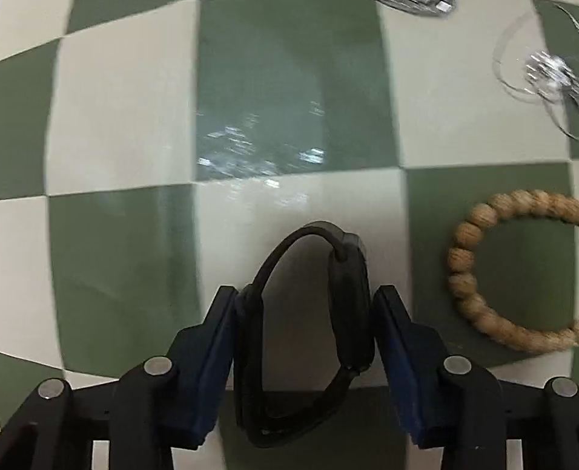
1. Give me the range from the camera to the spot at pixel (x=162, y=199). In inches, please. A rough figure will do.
approx. 5 in
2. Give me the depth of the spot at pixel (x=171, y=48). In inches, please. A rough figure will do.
approx. 5 in
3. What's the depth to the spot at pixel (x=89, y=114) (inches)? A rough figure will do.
approx. 5 in
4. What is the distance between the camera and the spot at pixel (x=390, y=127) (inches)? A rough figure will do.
approx. 5 in
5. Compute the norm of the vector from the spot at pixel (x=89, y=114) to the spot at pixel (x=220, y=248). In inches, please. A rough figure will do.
approx. 3 in
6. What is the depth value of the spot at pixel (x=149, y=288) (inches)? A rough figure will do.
approx. 5 in
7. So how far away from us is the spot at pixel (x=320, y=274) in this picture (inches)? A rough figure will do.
approx. 5 in
